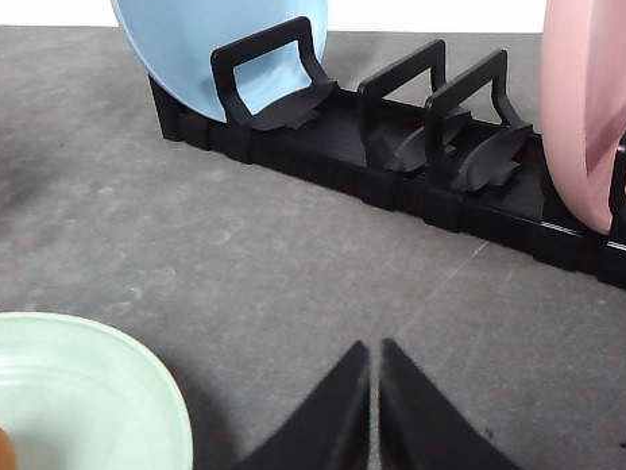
Q: Where in the image can you see a black dish rack?
A: [468, 176]
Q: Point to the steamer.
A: not in the image
Q: Could you estimate how far the green plate is from the camera?
A: approximately 27 cm
Q: Locate an upright blue plate and estimate the distance from the camera (centimetres).
A: [213, 2], 47 cm
